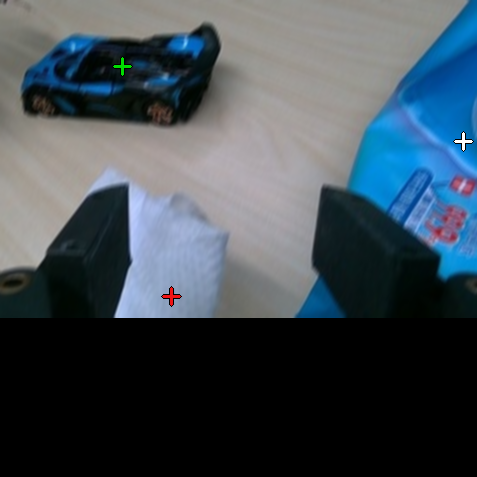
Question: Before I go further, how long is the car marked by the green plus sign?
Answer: 13.4 cm.

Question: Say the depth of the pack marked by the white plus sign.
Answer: 13.4 cm.

